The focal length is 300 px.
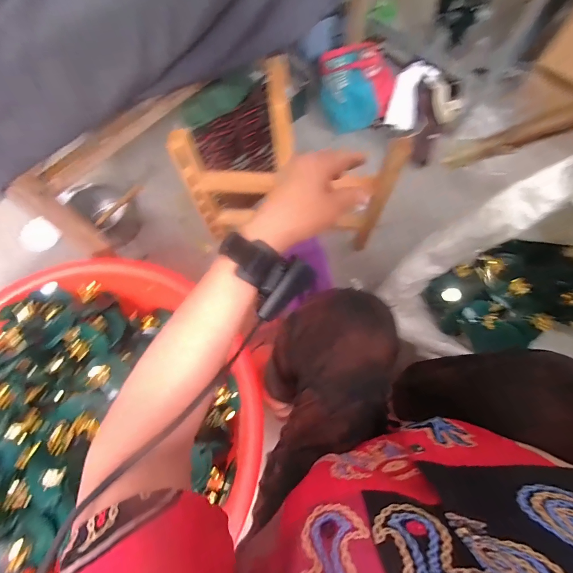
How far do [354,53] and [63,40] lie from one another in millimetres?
713

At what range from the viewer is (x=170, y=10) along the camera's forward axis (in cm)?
39.8

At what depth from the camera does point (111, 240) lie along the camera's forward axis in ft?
2.473

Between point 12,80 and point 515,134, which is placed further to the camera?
point 12,80

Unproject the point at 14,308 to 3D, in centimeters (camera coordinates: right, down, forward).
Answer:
(-47.3, 3.7, 52.4)

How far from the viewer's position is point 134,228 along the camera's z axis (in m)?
0.797

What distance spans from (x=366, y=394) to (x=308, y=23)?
725 mm

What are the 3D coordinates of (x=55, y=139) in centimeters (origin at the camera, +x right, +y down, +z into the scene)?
(-28.1, -17.9, 36.7)

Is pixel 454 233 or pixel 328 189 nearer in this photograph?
pixel 328 189

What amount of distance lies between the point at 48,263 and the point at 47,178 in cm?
40.9

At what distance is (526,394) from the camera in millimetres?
328

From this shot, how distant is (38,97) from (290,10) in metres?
0.479

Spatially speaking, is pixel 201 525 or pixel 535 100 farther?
pixel 535 100

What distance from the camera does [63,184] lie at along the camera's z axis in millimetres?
472

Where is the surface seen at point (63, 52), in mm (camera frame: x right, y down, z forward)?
(-258, -271, 349)

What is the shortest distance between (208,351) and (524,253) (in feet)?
2.310

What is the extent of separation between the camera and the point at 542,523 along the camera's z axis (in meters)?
0.195

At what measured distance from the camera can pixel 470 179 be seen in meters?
0.816

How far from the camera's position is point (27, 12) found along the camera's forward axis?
325mm

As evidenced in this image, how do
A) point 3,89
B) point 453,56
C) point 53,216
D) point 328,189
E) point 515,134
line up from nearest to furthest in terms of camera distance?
point 515,134
point 328,189
point 3,89
point 53,216
point 453,56

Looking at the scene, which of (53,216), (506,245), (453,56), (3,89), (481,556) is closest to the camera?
(481,556)

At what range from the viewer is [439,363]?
48.4cm

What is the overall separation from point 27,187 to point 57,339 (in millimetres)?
266
